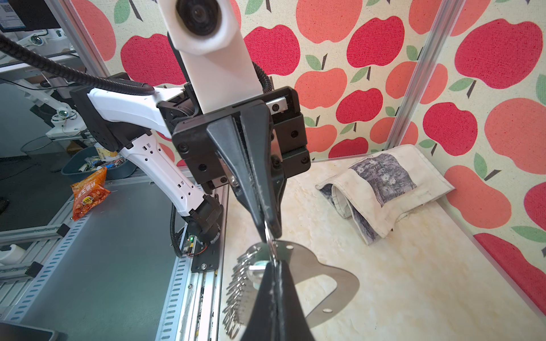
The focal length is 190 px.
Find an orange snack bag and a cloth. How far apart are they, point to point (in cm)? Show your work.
Orange snack bag: pixel (90, 192), depth ~ 65.2 cm
Cloth: pixel (393, 181), depth ~ 61.5 cm
Gap in the image plane ~ 101.5 cm
Depth gap = 65.2 - 61.5 = 3.7 cm
Total distance = sqrt(gap in the image plane**2 + depth gap**2) = sqrt(101.5**2 + 3.7**2) = 101.6 cm
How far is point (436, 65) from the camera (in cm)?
62.4
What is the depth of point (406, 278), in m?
0.484
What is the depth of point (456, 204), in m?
0.608
